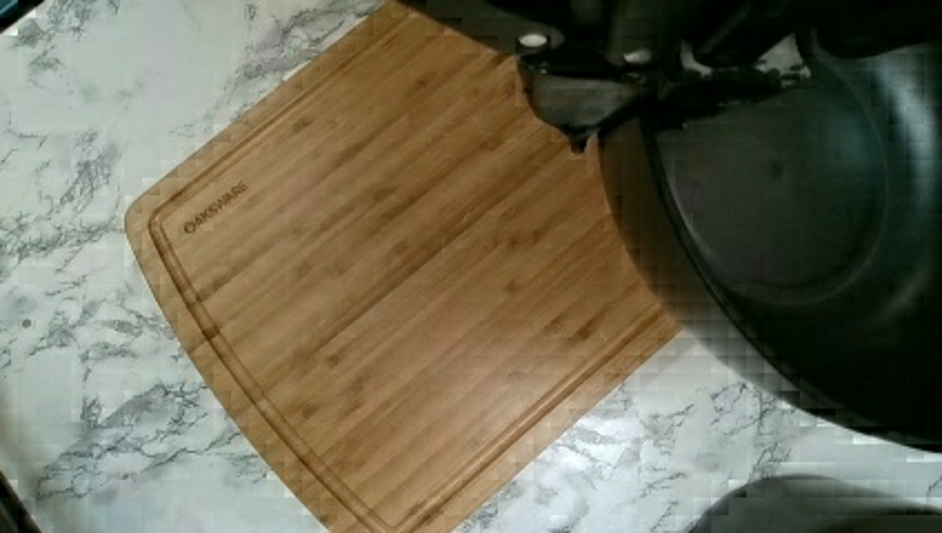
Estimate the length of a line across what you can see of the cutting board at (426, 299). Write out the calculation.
Actual size: about 30.1 cm
Edges: (267, 95), (544, 449)
Size in the image = sqrt((544 - 267)^2 + (449 - 95)^2) = 449 px
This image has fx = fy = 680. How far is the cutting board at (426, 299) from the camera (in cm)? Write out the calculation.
Depth = focal length * actual size / size in the image = 680 * 30.1 / 449 = 45.6 cm
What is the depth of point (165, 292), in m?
0.45
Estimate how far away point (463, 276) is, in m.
0.44
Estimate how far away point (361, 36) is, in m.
0.48
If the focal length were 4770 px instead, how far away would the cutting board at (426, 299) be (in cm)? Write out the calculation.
Depth = focal length * actual size / size in the image = 4770 * 30.1 / 449 = 319.8 cm
